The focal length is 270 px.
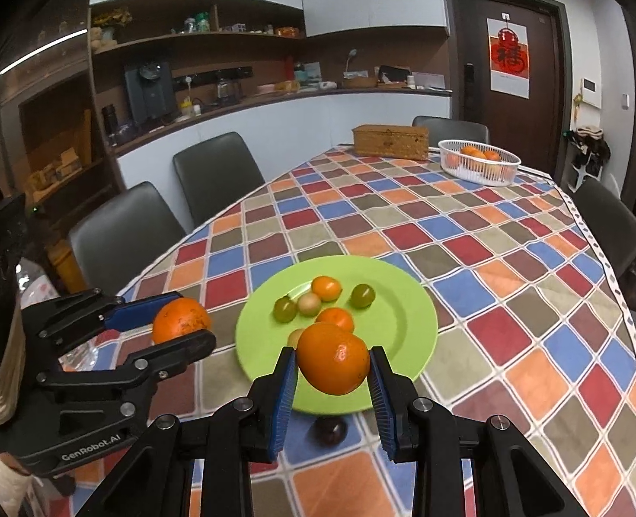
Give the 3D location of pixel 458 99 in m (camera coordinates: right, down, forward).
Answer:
(0.995, -1.200, 1.508)

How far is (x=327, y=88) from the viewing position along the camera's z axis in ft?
5.76

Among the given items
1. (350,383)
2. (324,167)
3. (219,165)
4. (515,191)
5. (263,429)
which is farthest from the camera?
(219,165)

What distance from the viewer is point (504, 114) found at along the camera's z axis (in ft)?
4.89

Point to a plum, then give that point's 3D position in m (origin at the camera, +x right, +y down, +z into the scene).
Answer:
(329, 431), at (0.008, 0.134, 0.177)

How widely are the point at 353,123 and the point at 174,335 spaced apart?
1.97m

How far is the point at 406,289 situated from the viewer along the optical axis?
0.30 meters

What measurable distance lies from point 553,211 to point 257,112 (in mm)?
1324

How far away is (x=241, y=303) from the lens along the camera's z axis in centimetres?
33.8

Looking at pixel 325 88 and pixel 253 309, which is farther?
pixel 325 88

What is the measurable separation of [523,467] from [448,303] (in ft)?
0.90

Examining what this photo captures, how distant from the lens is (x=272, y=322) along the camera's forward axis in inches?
11.55

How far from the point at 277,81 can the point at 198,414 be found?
2.26m

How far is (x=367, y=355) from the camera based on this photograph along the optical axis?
0.10m

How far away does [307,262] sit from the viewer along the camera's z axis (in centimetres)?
35.8

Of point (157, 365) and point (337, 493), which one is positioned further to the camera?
point (337, 493)

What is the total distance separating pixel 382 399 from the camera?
77 millimetres

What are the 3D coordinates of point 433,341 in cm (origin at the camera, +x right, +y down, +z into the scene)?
(11.1, 7.8, 23.0)
